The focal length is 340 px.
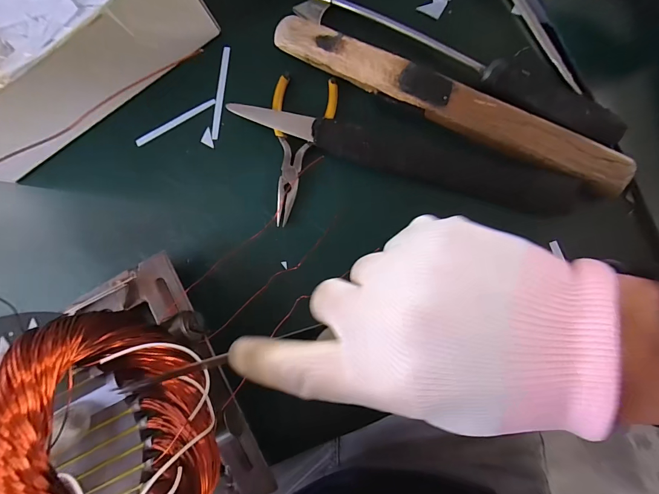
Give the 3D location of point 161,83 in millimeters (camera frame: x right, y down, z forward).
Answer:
(-149, -144, 299)

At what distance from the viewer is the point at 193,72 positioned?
11.63 inches

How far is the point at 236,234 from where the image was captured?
0.29m

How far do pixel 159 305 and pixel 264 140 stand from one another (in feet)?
0.51

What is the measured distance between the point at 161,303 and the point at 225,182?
0.11 metres

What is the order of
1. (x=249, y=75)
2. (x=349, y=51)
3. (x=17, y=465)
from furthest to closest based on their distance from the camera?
(x=249, y=75) > (x=349, y=51) > (x=17, y=465)

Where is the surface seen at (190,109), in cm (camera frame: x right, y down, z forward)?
(-12.3, -12.1, 29.8)

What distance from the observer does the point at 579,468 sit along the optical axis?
3.244 feet

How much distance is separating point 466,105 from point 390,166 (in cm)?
6.8

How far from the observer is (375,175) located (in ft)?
0.85

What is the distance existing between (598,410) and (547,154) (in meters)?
0.18

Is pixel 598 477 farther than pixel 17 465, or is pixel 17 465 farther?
pixel 598 477

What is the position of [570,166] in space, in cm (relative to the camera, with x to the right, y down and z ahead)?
(16.6, -5.6, 23.4)

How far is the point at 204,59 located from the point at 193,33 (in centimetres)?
2.0

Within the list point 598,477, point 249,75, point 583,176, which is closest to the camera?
point 583,176

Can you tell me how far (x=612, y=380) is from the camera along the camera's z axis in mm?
115

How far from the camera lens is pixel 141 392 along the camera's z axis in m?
0.21

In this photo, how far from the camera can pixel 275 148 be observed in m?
0.28

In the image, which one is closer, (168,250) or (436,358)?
(436,358)

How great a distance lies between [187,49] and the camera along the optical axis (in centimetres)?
28.6

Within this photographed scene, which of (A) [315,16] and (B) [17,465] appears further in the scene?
(A) [315,16]

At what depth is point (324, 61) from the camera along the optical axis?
0.26m

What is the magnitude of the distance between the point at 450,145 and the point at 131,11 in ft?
0.80
